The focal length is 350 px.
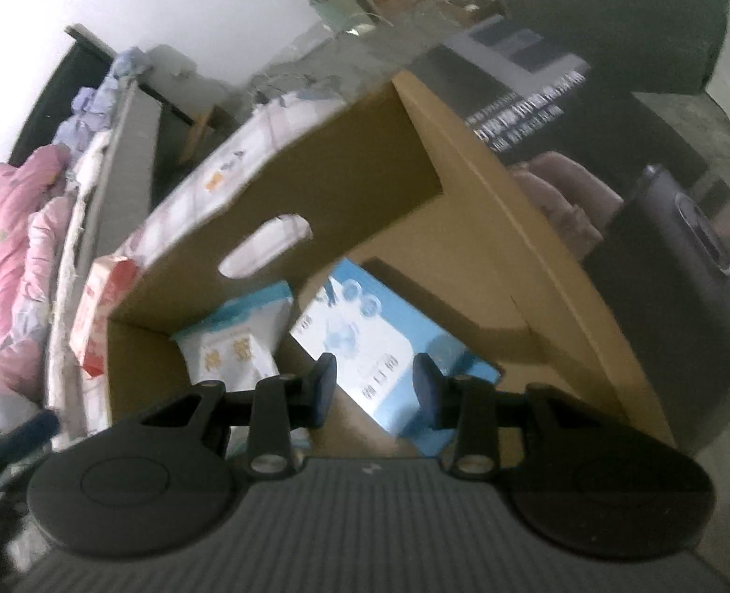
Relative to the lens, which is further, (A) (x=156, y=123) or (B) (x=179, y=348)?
(A) (x=156, y=123)

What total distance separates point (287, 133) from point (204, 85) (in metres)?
1.496

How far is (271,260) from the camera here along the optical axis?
10.34 inches

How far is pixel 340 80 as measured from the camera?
1.090 meters

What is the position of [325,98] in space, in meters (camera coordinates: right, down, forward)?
(-0.056, -0.270, 0.422)

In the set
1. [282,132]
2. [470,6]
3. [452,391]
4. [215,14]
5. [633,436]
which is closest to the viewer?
[633,436]

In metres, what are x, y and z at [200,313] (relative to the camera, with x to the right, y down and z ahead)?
(-0.147, 0.016, 0.289)

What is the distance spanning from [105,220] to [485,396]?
1092 mm

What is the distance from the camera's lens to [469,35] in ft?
1.225

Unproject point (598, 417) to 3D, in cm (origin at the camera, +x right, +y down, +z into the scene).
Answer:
(5.5, 2.9, 6.6)

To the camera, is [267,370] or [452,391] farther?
[267,370]

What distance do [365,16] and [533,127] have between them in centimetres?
122.7

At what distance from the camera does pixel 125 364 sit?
0.244m

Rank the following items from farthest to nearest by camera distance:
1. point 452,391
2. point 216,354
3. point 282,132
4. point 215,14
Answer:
point 215,14
point 282,132
point 216,354
point 452,391

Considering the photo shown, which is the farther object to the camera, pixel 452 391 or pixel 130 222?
pixel 130 222

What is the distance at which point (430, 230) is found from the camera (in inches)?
9.98

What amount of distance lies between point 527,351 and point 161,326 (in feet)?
0.990

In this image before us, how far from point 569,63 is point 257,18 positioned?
1515mm

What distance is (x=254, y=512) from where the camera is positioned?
0.154 ft

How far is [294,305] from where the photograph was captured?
11.33 inches

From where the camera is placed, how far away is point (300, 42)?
1.296 metres

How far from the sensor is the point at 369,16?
1.062 m

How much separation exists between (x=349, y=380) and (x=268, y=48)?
1.720 metres
